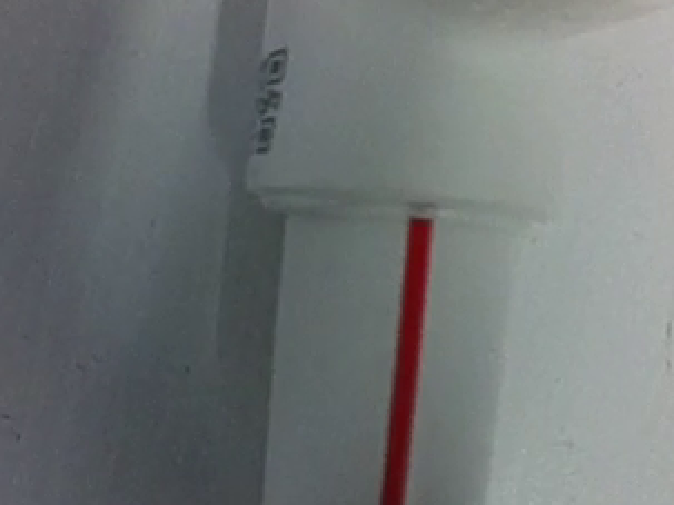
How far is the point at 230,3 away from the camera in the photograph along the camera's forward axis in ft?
0.305

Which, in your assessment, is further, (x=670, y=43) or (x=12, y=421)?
(x=670, y=43)

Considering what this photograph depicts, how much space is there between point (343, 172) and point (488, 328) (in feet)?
0.076

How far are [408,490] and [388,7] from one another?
52 millimetres

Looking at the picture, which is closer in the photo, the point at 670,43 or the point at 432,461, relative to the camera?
the point at 432,461

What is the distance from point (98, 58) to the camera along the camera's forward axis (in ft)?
0.290

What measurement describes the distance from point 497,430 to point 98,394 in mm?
56

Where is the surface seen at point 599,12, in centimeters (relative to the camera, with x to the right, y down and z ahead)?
(3.8, -3.6, 10.3)

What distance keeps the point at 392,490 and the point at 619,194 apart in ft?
0.202

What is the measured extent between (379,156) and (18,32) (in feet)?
0.156

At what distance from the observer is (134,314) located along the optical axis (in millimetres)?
91

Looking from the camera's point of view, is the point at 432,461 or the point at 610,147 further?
the point at 610,147

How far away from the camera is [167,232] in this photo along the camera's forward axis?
0.300 feet

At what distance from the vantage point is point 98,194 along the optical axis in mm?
89

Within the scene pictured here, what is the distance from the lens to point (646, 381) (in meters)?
0.114

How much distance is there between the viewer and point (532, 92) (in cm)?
9.7

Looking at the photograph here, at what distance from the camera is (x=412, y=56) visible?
0.262 ft

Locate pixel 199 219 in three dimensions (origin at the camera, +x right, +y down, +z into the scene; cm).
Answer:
(-1.7, -0.4, 9.3)

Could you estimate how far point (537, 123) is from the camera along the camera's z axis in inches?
3.76

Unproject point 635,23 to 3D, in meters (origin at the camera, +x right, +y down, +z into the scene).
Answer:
(0.047, -0.037, 0.111)
